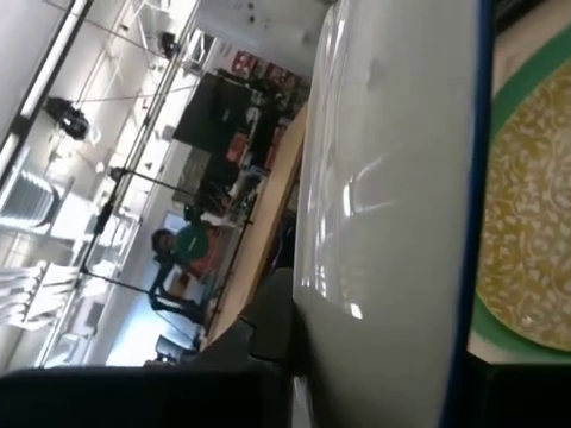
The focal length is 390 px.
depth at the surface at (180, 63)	4560 mm.
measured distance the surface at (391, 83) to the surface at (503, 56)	451 mm.
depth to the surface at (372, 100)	66 mm.
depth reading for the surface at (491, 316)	291 mm.
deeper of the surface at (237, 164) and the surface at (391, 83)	The surface at (237, 164).
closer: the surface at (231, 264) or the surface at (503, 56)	The surface at (503, 56).
